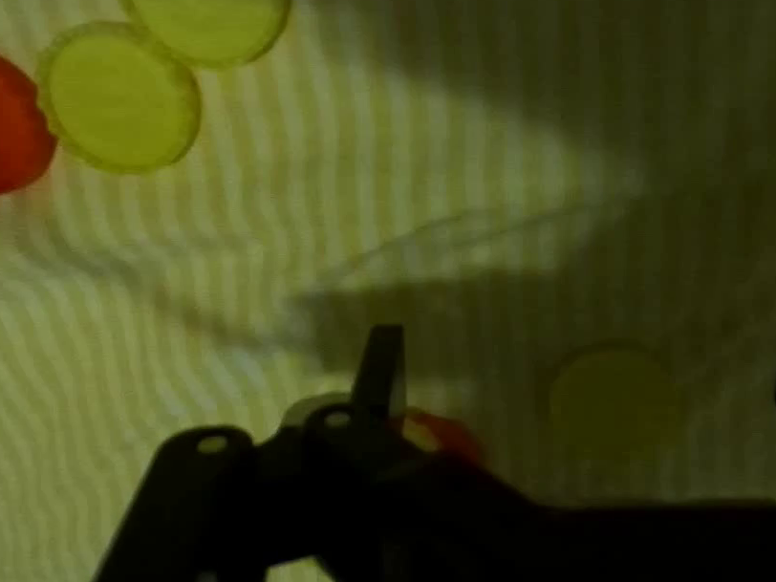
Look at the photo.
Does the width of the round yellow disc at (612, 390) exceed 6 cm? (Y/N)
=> N.
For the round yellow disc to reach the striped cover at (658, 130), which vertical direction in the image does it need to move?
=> Up.
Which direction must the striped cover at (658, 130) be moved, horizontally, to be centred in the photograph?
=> Left.
